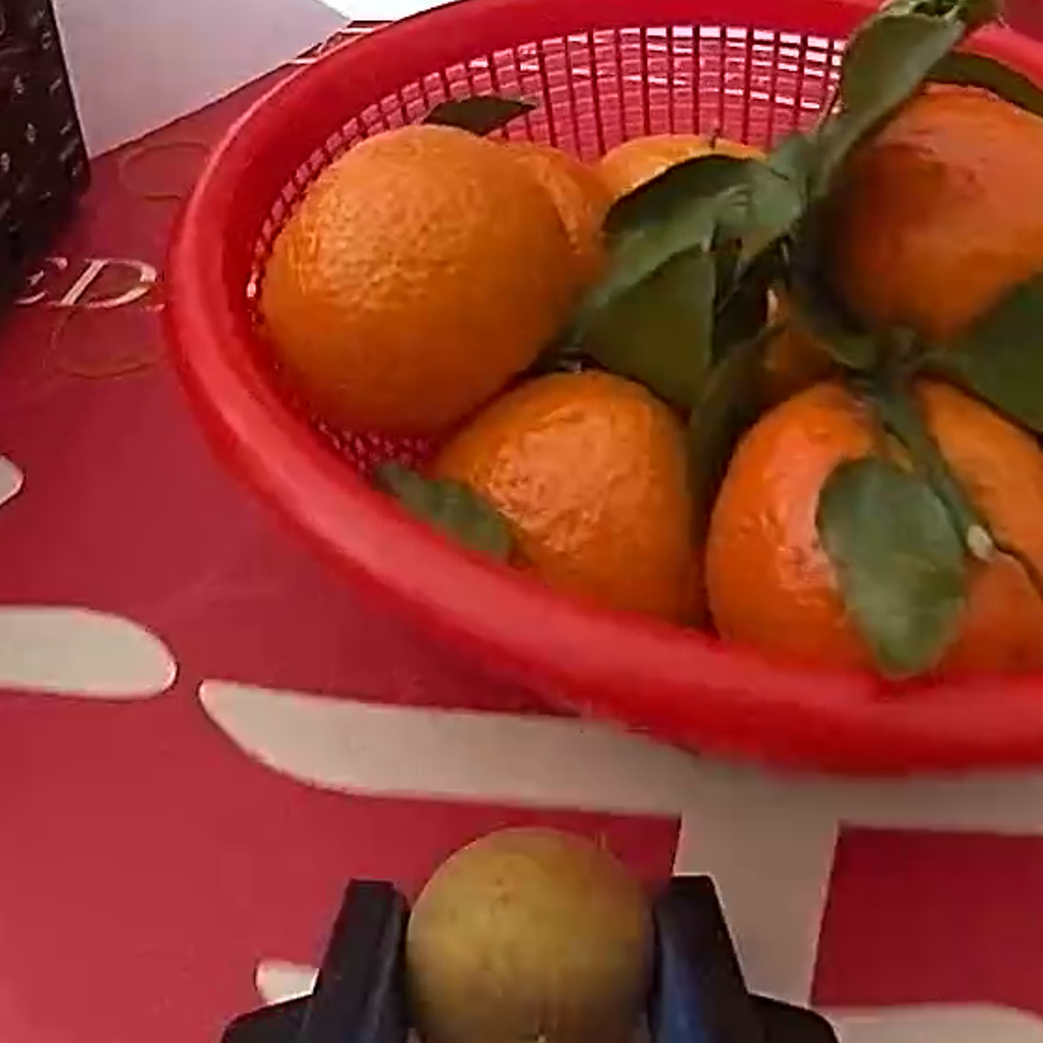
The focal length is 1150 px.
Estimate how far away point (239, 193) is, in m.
0.14
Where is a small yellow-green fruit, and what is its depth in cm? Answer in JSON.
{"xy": [530, 956], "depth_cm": 10.3}
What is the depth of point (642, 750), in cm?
14.6
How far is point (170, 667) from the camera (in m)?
0.15
